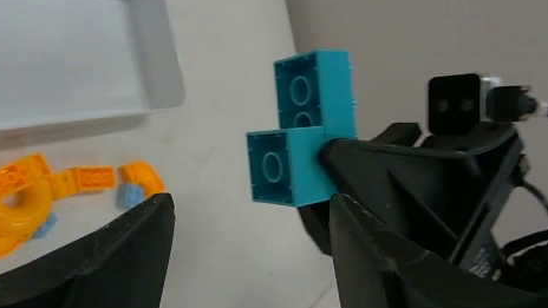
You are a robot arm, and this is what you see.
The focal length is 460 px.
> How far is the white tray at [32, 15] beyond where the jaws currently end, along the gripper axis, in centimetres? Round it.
17 cm
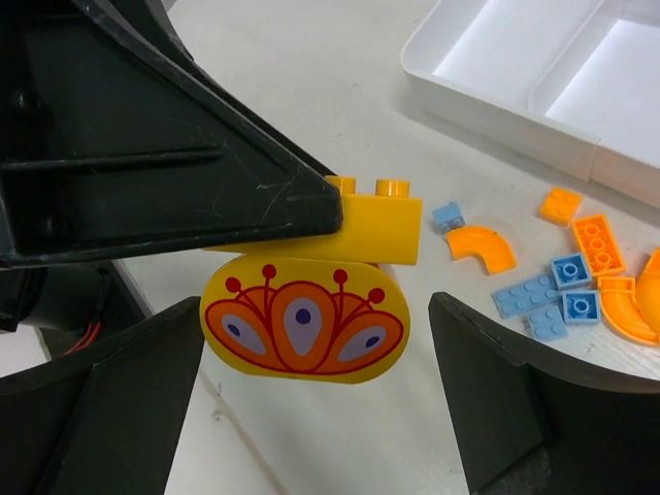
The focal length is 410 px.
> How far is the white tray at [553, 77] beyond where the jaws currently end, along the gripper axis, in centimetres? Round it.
14 cm
